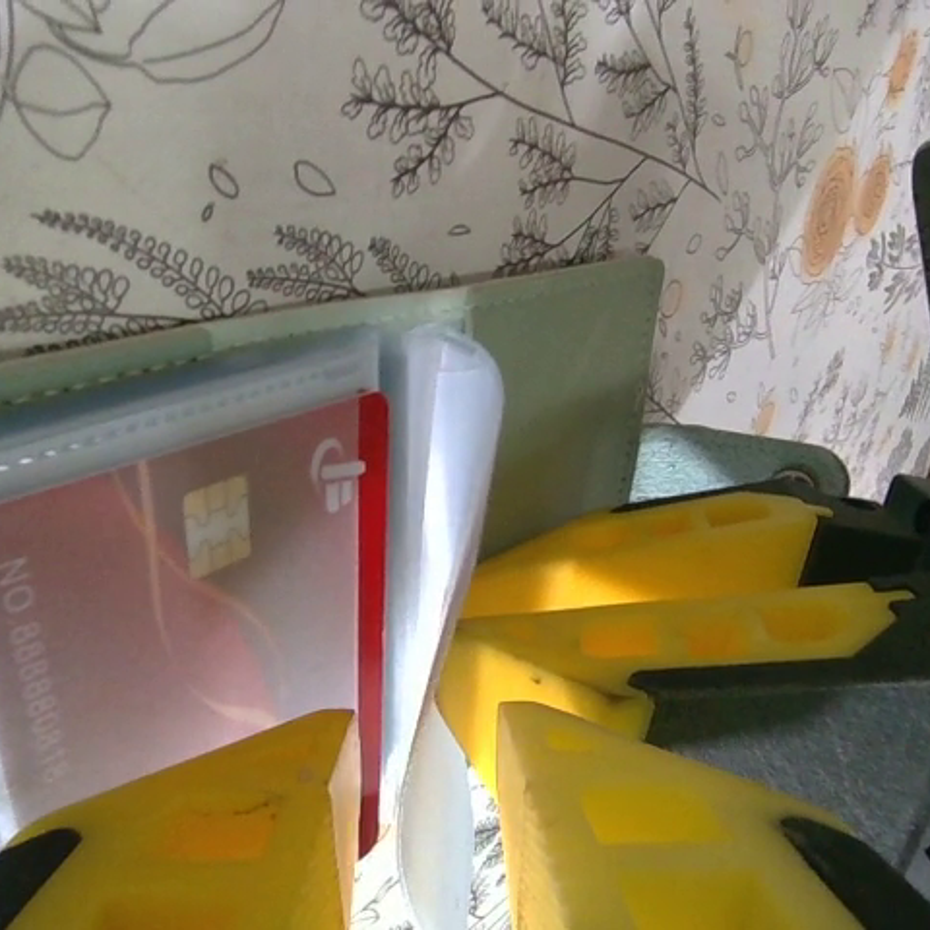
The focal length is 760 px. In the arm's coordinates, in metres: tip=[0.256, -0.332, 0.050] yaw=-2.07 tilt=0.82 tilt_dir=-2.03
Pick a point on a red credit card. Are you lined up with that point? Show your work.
Red credit card: pixel (183, 601)
Spot straight below the gripper: (317, 666)
Error right in the image ≈ -0.018 m
Error up in the image ≈ 0.020 m
Image right, in the arm's axes = (cos(yaw), sin(yaw)) = (cos(-2.07), sin(-2.07)) = (-0.479, -0.878)
Image up, in the arm's axes = (-sin(yaw), cos(yaw)) = (0.878, -0.479)
Move = error right × image right + error up × image up = -0.018 × (-0.479, -0.878) + 0.020 × (0.878, -0.479) = (0.026, 0.006) m
New position = tip + move = (0.256, -0.332) + (0.026, 0.006) = (0.282, -0.326) m
Length of the move = √(0.026² + 0.006²) = 0.027 m
Lined up (within 0.02 m)? 0.027 ≥ 0.02, so no
